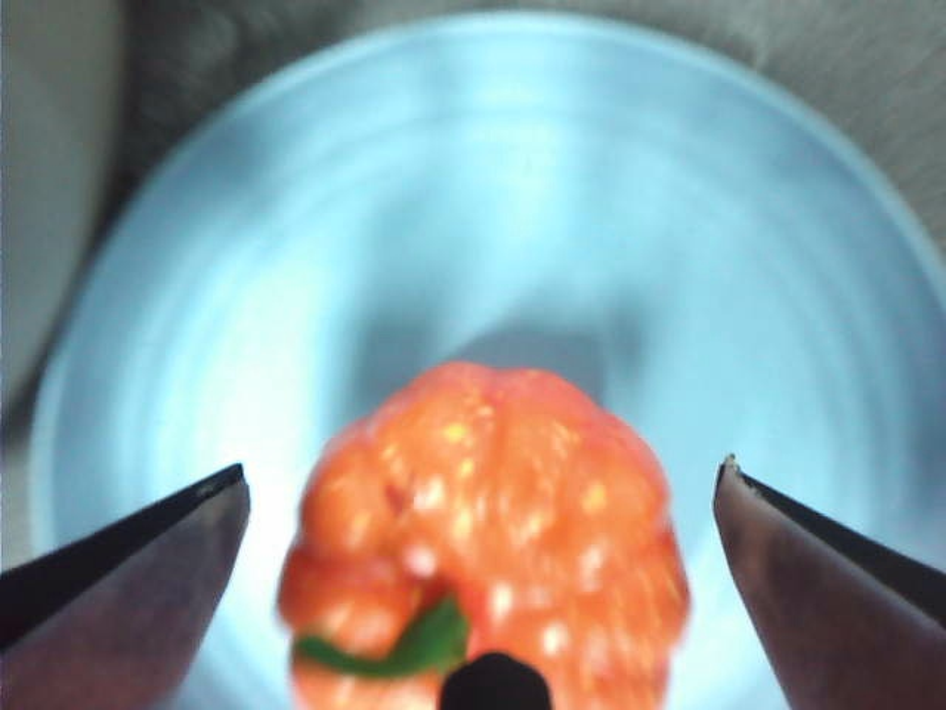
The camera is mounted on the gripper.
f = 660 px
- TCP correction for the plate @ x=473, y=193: Left: 0.2cm, up: 5.0cm
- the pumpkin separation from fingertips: 2.4cm
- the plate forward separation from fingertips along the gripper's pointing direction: 4.8cm
